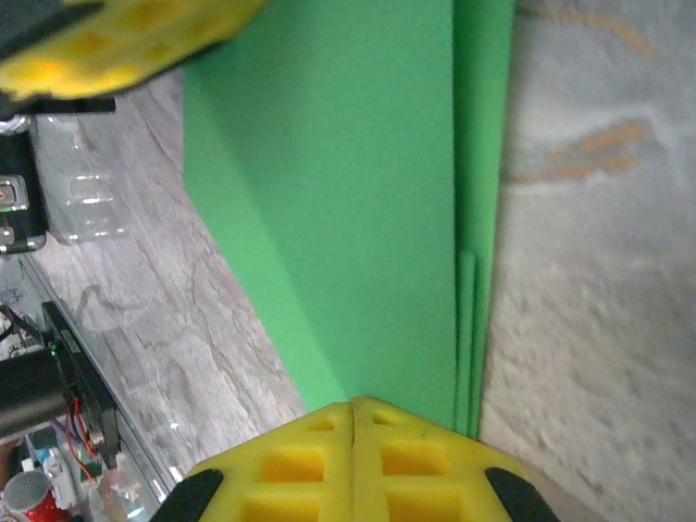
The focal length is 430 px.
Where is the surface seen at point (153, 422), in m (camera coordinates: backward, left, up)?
(-0.237, 0.110, -0.090)

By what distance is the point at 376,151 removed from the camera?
0.07m

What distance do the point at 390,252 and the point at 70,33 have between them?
0.06 meters

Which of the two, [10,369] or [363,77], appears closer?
[363,77]

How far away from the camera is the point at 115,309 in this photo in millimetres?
246

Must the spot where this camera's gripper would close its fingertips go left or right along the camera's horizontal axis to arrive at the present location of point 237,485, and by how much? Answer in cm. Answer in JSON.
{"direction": "left", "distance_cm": 1.7}

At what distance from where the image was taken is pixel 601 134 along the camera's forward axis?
2.01 inches

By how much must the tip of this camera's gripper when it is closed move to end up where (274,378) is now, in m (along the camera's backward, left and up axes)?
(-0.030, 0.023, 0.001)

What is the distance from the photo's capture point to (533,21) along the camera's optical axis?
54 millimetres

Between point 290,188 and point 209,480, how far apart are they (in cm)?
6.0

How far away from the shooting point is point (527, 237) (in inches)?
2.38

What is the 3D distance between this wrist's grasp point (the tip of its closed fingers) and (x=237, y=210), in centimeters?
6.4

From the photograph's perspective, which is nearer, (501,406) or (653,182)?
(653,182)

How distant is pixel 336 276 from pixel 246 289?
42 millimetres

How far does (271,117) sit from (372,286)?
0.149 ft

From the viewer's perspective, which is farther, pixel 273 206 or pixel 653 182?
pixel 273 206

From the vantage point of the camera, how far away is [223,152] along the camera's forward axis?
116 mm

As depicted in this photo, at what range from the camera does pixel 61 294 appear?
0.39 metres

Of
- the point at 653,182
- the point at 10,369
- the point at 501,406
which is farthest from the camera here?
the point at 10,369

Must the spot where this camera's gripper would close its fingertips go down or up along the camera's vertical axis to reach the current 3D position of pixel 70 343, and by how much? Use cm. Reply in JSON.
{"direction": "down", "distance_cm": 3.7}

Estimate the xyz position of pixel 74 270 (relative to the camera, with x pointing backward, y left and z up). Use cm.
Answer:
(-31.6, 20.6, -0.7)

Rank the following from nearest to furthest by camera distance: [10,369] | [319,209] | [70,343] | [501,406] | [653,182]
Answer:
1. [653,182]
2. [501,406]
3. [319,209]
4. [10,369]
5. [70,343]

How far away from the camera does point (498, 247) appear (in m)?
0.06

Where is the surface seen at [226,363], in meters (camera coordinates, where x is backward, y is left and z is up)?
(-0.146, 0.042, -0.035)

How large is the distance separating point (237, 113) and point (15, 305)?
670 millimetres

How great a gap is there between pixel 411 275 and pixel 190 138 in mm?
89

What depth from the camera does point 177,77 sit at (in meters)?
0.13
